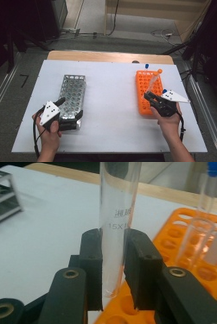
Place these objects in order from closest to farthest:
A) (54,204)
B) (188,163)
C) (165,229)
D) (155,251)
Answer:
(155,251)
(165,229)
(54,204)
(188,163)

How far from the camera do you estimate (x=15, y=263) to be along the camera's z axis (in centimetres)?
25.8

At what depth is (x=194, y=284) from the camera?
6.8 centimetres

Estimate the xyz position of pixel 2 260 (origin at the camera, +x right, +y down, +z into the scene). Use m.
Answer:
(-0.153, 0.026, 0.262)

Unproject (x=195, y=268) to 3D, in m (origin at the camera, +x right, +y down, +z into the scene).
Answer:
(0.084, 0.025, 0.185)

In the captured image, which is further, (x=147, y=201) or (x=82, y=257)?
(x=147, y=201)

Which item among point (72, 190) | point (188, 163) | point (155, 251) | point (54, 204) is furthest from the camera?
point (188, 163)

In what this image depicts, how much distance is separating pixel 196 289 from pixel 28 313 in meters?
0.057

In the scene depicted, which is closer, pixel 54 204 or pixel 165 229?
pixel 165 229

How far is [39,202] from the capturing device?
0.385 m

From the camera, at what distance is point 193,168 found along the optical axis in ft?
4.522

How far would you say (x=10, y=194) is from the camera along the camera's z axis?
331mm

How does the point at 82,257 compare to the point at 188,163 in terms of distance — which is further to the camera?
the point at 188,163

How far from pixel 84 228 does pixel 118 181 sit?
0.251 meters

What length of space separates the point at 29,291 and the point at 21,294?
0.010 meters

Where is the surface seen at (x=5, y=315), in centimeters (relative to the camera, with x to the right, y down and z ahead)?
(-3.1, 2.2, 5.4)

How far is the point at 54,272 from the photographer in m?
0.245

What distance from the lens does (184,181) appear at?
2.036 meters

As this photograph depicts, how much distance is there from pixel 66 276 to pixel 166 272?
39 millimetres

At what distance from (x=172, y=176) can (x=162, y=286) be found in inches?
90.44

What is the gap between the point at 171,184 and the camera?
6.542 feet

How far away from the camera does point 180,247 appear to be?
208 mm

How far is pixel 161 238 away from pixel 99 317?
0.385 ft
